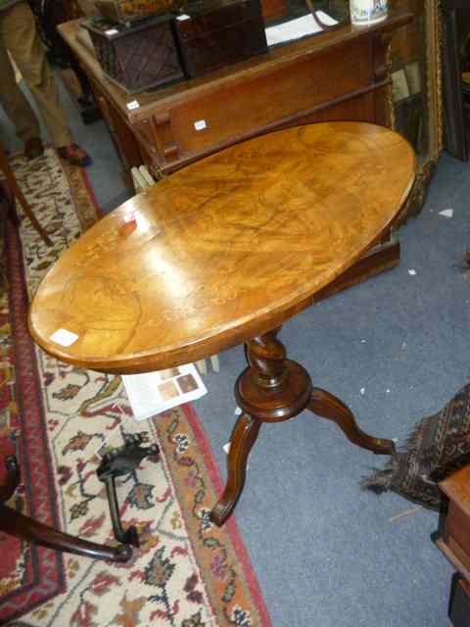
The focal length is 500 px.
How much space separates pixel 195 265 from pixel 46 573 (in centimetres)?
118

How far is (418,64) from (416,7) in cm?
24

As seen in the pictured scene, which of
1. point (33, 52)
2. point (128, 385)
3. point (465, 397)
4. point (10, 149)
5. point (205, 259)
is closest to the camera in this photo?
point (205, 259)

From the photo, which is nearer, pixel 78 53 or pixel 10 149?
pixel 78 53

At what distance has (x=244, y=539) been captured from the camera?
1532mm

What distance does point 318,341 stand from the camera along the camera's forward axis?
2.06 m

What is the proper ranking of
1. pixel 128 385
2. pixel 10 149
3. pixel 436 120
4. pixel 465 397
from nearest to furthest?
pixel 465 397
pixel 128 385
pixel 436 120
pixel 10 149

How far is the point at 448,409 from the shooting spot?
1657 mm

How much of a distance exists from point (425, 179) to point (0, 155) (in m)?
2.17

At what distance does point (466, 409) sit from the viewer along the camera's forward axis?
1.58 meters

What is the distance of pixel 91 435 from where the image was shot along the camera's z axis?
1946 millimetres

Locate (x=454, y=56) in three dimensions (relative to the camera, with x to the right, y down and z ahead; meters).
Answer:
(1.08, -1.26, 2.44)

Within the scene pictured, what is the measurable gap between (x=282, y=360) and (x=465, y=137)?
80.3 inches

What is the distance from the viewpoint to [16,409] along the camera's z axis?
6.96 ft

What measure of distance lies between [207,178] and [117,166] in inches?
99.2

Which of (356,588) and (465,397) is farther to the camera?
(465,397)

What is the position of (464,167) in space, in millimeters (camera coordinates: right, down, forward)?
(1253, -799, 2717)

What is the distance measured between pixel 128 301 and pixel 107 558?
0.92 meters

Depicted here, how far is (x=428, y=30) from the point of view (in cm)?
230

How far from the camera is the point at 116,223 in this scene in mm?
1266

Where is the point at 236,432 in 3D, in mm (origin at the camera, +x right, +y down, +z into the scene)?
(4, 360, 1506)

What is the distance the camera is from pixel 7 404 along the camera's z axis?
216 cm

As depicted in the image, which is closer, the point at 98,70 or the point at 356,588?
the point at 356,588
